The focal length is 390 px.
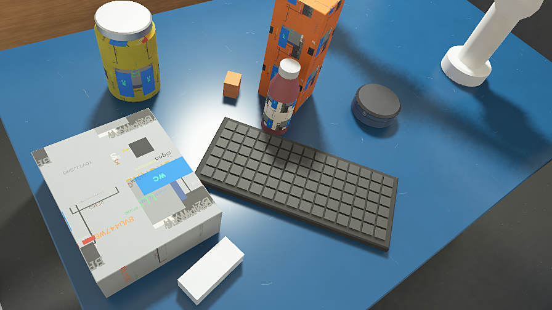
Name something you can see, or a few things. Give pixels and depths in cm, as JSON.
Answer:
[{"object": "keyboard", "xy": [300, 182], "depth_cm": 58.1}, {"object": "can", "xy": [376, 106], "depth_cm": 68.0}, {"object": "block", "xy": [210, 270], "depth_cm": 47.6}]

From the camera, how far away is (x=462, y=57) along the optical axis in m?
0.797

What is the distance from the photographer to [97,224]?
0.447 metres

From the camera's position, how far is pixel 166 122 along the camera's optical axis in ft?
2.049

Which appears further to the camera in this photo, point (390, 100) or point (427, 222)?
point (390, 100)

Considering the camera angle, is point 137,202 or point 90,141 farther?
point 90,141

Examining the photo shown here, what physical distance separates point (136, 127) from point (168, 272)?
20.2 centimetres

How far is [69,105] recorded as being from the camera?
611 mm

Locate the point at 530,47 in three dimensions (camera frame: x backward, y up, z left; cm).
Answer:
(-94.9, 26.6, -62.5)

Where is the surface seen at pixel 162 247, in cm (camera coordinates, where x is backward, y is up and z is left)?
(-45.1, -10.8, 13.2)

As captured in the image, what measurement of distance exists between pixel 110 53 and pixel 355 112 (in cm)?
41.2

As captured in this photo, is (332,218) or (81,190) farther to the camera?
(332,218)

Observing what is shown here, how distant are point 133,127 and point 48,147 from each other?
0.107m

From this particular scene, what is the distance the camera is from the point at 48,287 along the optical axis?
40.61 inches

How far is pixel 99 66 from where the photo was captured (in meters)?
0.669

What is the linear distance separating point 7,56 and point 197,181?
16.77 inches

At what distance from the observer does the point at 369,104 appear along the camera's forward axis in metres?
0.680

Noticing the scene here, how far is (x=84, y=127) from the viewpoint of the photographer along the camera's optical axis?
0.591 m
